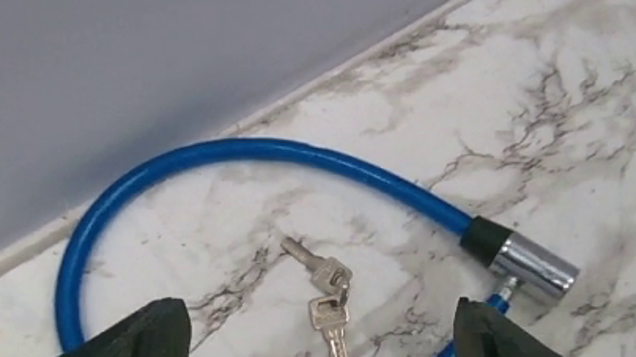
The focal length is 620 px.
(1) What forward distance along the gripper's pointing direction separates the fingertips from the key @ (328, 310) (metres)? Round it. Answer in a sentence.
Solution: Along where the gripper points, the separation between its tips and the key @ (328, 310) is 0.09m.
